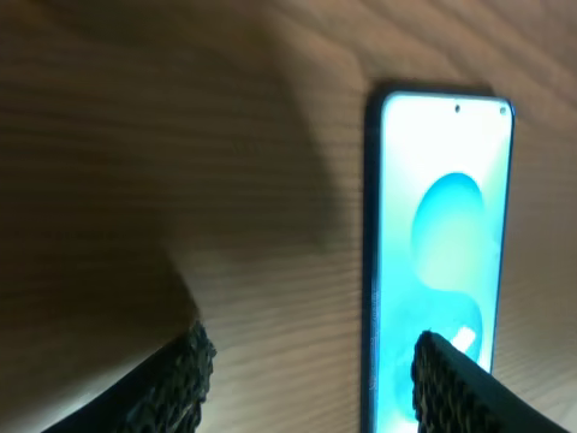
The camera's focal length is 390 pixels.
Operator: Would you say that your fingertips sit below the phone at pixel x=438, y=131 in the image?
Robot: Yes.
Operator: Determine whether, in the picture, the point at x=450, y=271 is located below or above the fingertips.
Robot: In the picture, the point at x=450, y=271 is above the fingertips.
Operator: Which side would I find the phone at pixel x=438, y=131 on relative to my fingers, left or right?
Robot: Confirmed: right.
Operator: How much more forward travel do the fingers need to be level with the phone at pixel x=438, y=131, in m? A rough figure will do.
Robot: Close to 0.07 m.
